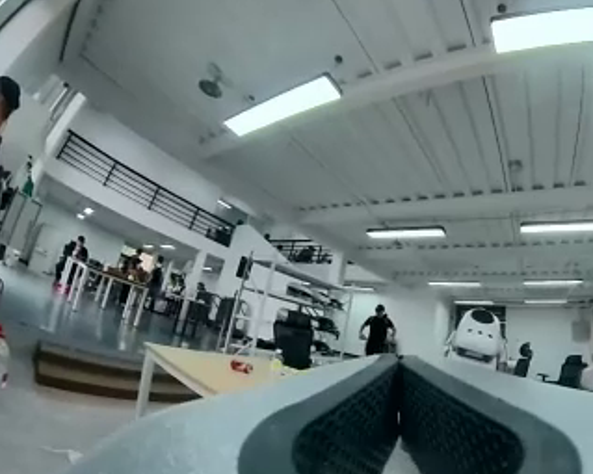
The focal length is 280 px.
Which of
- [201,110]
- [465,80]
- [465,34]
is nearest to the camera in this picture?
[465,34]

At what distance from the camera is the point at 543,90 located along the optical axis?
1.269 m

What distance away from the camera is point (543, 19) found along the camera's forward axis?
27.94 inches

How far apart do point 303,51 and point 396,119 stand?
36.91 inches

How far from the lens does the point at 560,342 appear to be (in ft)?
10.457

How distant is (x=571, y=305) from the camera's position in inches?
126.63

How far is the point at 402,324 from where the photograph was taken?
4.478m

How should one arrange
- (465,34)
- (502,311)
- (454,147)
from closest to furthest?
(465,34), (454,147), (502,311)

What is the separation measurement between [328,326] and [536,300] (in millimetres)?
3624

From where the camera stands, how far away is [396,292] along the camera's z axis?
4.719 meters

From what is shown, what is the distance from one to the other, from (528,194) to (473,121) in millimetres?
1298

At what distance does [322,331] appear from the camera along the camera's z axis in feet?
14.599

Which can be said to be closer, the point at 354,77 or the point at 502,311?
the point at 354,77

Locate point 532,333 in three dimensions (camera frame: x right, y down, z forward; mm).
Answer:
(3882, 1810, 3552)

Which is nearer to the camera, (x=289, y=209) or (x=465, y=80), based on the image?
(x=465, y=80)

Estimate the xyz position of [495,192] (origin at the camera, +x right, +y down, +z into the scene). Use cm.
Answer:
(217.7, -49.1, 254.8)

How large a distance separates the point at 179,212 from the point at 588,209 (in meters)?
6.002

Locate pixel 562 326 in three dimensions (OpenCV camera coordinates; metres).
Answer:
(4.316, 1.682, 3.237)

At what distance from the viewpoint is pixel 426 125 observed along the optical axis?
2062 millimetres

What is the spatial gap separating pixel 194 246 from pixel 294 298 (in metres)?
2.118

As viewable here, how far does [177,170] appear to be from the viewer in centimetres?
492.8

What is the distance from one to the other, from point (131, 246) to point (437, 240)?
5413 millimetres

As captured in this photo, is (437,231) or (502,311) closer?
(437,231)
